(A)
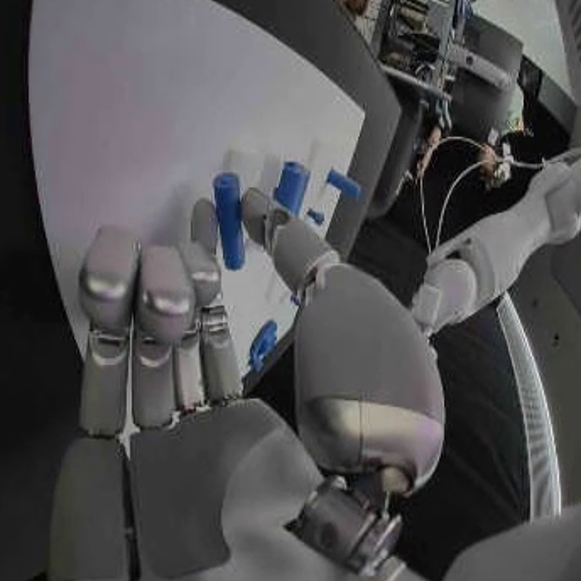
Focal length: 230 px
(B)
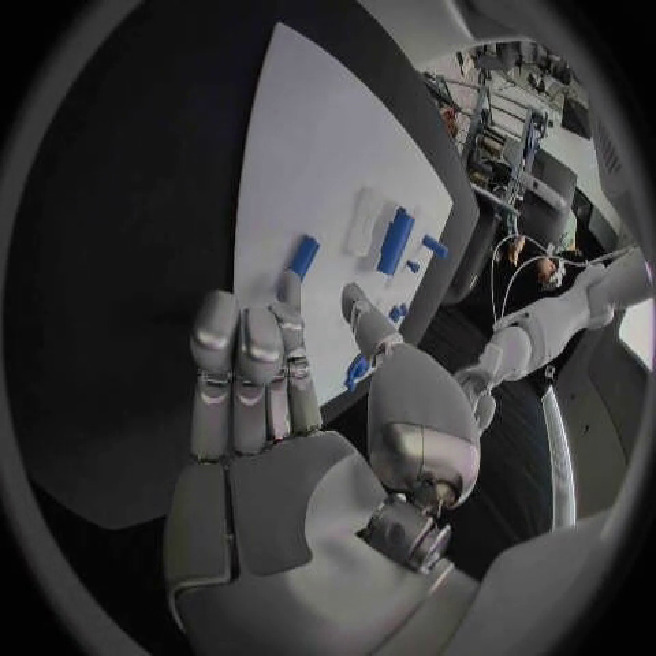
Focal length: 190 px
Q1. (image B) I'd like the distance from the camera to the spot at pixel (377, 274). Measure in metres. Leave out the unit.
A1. 0.237

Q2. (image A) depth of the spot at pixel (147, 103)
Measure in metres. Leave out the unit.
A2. 0.073

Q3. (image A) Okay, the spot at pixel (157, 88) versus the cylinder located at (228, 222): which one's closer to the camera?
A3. spot at pixel (157, 88)

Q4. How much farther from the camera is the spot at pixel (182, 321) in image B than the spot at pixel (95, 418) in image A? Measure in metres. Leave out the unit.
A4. 0.061

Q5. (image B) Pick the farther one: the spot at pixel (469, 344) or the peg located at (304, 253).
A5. spot at pixel (469, 344)

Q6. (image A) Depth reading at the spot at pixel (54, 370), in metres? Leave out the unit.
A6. 0.086

